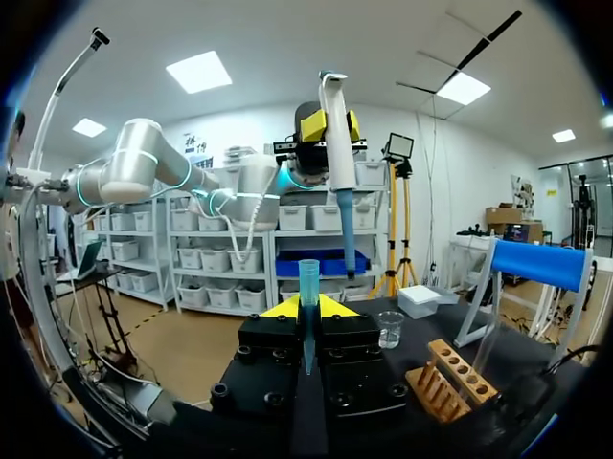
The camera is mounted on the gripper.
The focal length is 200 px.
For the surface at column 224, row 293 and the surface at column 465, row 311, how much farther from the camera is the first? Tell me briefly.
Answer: Depth difference is 1.40 meters.
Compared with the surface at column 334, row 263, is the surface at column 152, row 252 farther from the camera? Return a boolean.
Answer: true
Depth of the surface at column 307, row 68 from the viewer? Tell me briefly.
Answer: Estimated at 1.65 meters.
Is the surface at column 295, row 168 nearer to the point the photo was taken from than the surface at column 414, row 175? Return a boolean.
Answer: true
